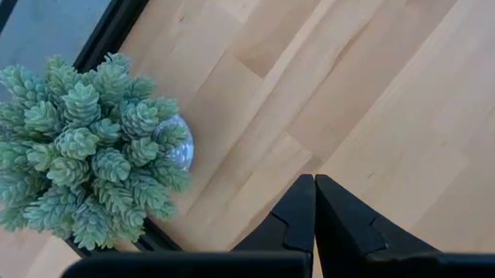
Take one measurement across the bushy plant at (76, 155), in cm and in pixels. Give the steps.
Actual size ≈ 12.2 cm
Edges: (72, 67), (81, 246)
Size in the image = √((81 - 72)² + (246 - 67)²) = 179 px
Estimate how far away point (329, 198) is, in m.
0.09
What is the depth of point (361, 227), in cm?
6.9
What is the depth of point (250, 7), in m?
0.30
